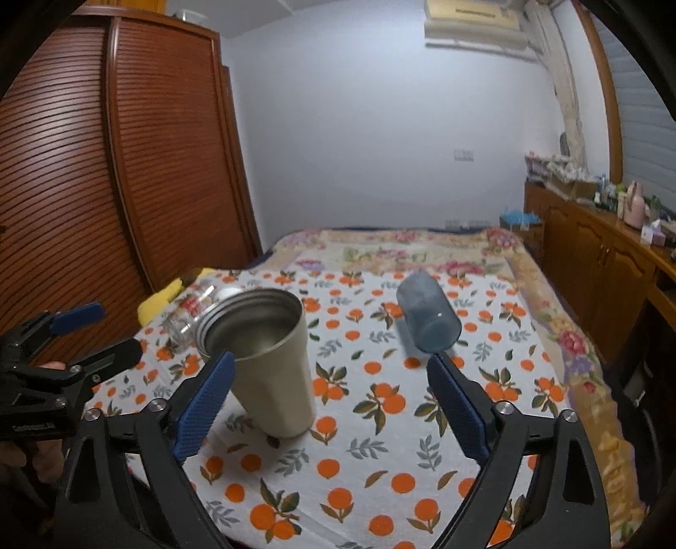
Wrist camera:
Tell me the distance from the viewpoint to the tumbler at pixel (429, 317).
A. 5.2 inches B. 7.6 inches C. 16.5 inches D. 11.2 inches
D.
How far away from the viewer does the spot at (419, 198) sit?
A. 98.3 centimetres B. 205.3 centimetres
B.
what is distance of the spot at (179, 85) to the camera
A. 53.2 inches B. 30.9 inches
B.
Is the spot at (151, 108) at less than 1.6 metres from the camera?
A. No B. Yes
B.
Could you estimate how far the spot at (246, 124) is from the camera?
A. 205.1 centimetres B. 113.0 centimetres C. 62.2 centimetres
A.
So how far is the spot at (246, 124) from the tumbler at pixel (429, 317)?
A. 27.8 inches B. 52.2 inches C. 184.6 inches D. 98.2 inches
D.
